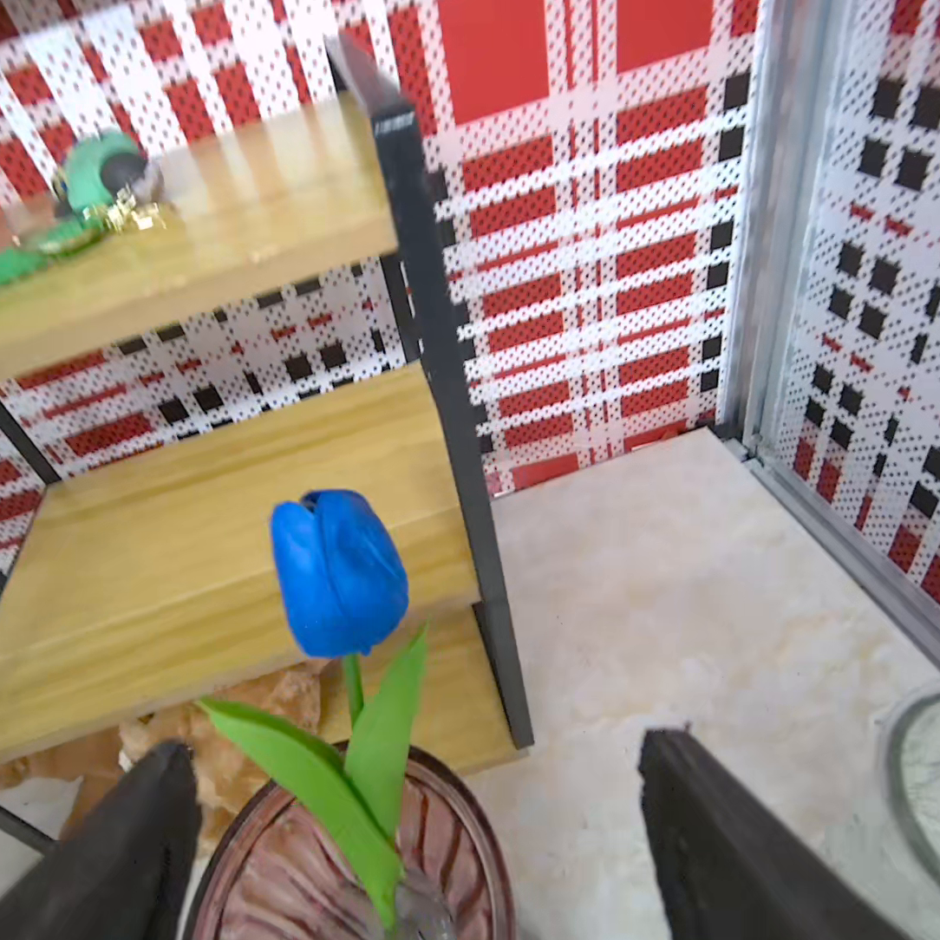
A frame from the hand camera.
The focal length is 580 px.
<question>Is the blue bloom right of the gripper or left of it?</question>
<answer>Left, that's it.</answer>
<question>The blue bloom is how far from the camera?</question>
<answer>Depth: 15 centimetres.</answer>
